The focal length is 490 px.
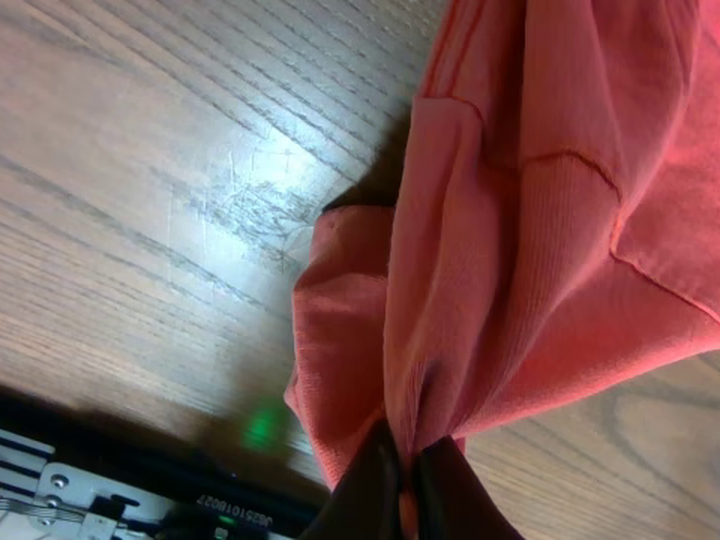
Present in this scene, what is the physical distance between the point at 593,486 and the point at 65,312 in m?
0.315

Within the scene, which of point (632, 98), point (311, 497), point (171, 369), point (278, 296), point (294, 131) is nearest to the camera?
point (632, 98)

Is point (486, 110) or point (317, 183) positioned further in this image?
point (317, 183)

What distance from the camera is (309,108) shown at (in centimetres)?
19.2

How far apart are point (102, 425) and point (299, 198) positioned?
191 mm

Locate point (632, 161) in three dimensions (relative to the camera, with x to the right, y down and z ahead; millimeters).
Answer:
(101, -40, 171)

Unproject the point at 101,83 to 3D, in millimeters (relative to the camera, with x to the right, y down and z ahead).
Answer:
(-98, -71, 195)

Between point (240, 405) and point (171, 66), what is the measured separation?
176 millimetres

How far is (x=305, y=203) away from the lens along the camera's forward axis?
212mm

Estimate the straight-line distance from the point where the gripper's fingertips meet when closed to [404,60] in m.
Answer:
0.140

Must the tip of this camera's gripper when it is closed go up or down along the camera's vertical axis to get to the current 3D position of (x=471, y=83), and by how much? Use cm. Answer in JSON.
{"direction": "up", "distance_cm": 10.0}

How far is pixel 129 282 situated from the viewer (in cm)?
24.2

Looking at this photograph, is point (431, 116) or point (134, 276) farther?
point (134, 276)

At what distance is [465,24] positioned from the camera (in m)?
0.167

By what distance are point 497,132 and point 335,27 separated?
0.069 meters

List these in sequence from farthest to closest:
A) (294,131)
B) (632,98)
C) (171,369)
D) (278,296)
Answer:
(171,369)
(278,296)
(294,131)
(632,98)

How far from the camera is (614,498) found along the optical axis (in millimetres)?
295

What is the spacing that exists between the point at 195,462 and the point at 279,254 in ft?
0.525

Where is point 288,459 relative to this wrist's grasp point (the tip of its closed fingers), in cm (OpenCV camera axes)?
(-5.1, 8.0, 20.4)

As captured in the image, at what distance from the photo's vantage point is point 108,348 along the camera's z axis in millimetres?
265

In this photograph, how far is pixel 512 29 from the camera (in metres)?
0.166

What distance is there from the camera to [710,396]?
0.809ft

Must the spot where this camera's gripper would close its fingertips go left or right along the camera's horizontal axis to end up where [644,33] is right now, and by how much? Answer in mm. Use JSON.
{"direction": "right", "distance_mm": 92}

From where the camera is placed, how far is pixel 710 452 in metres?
0.268

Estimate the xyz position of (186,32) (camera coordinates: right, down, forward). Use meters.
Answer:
(-0.062, -0.086, 0.183)

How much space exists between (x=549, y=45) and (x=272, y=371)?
19.9 centimetres

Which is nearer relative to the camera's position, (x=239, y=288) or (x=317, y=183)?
(x=317, y=183)
